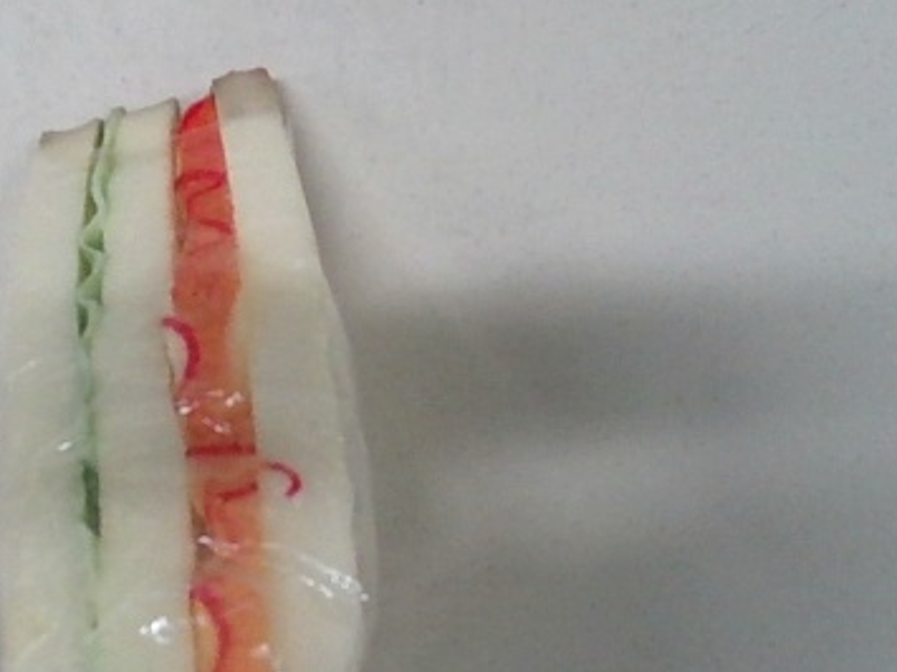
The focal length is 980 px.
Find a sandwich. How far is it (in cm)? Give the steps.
Location: (183, 544)
Endpoints: (1, 537), (372, 531)
Span in pixels = √((372 - 1)² + (537 - 531)²) = 371 px
True span ≈ 5.1 cm
Depth = focal length × true span / span in pixels = 980 × 5.1 / 371 = 13.5 cm
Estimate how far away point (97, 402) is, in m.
0.137
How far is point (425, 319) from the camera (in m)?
0.196
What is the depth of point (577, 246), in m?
0.193
